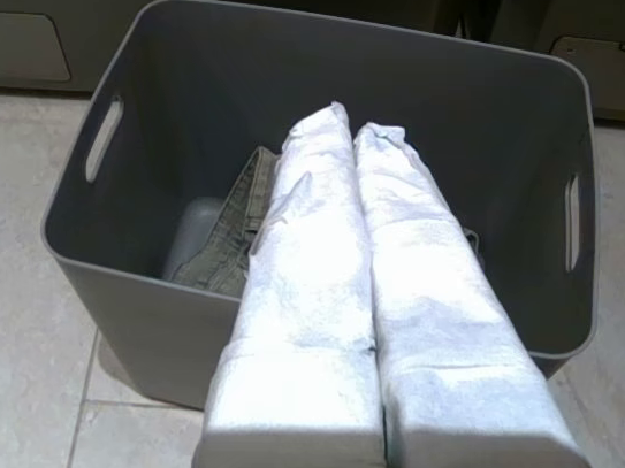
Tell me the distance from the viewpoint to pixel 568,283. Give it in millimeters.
The depth is 532 mm.
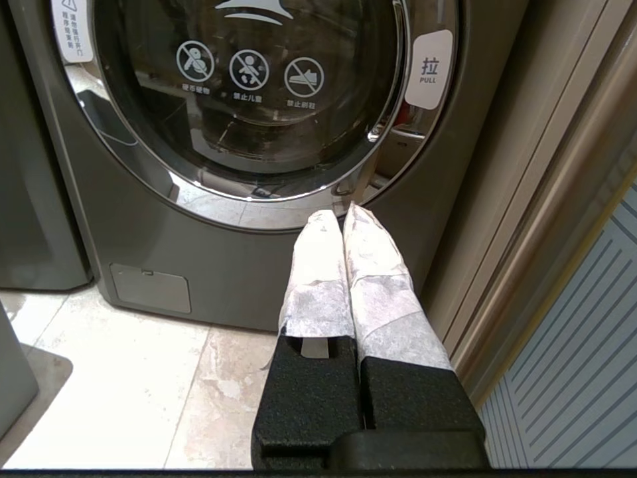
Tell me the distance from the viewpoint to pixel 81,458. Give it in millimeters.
The depth is 689 mm.
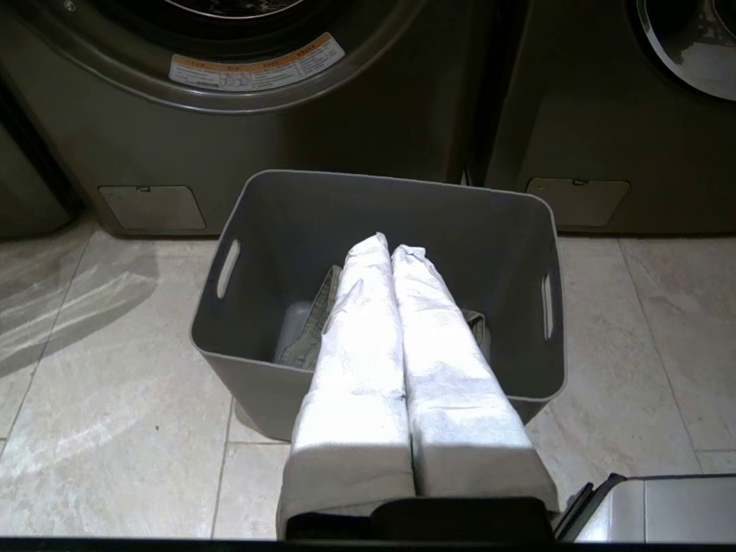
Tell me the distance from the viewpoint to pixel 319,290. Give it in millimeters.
The depth is 784 mm.
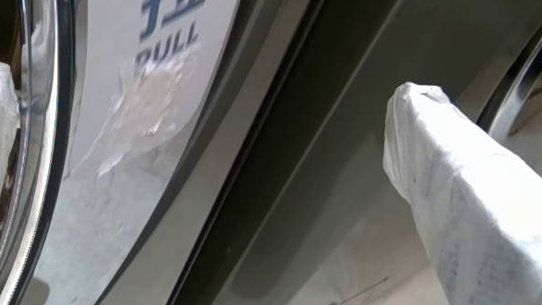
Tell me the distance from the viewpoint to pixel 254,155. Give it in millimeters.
The depth is 323 mm.
